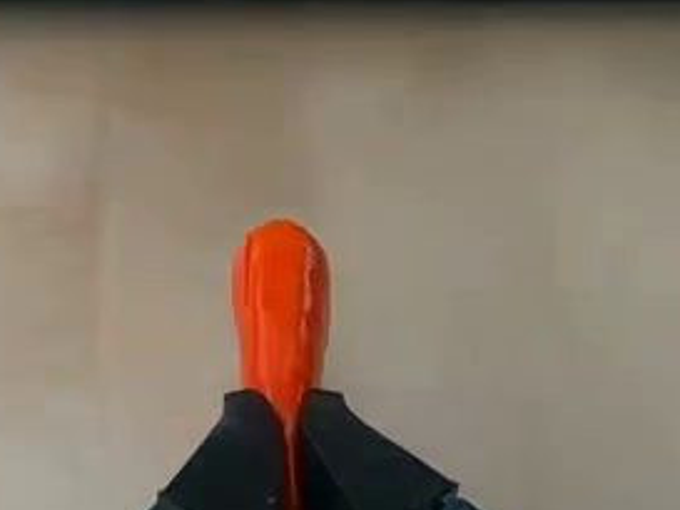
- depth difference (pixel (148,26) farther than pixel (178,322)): 2.6 inches
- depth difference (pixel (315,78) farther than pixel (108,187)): 1.3 inches
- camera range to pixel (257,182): 7.0 inches
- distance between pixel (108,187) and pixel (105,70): 1.7 inches
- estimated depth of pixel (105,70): 7.9 inches
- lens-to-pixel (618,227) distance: 7.0 inches
